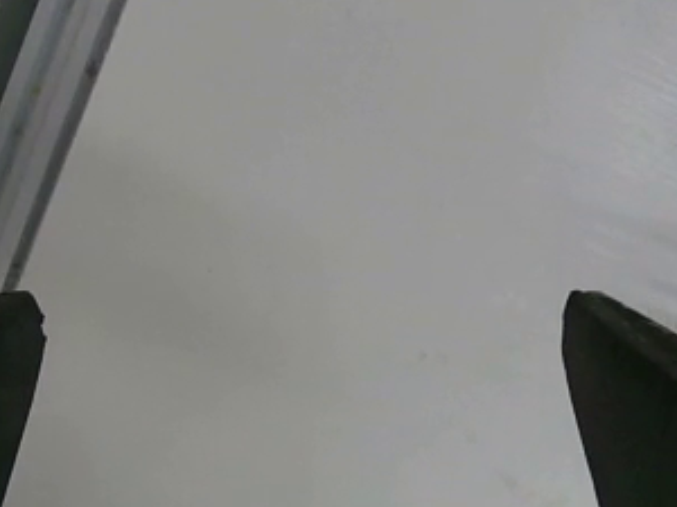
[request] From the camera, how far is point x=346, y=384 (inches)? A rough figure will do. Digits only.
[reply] 17
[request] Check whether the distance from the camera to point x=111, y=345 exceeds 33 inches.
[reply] No.
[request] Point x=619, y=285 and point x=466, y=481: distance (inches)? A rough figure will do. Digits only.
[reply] 5
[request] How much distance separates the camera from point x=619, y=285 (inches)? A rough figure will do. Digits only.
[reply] 16
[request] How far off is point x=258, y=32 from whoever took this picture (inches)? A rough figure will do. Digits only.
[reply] 16
